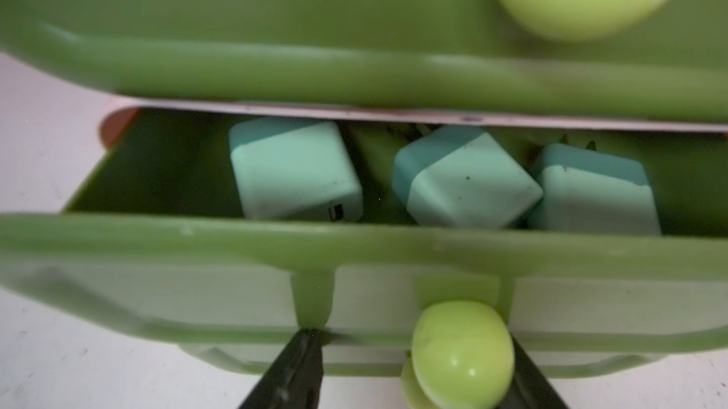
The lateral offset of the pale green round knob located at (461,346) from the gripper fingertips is 11 millimetres right.
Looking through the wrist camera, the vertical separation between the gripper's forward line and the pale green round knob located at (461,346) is 25 millimetres up.
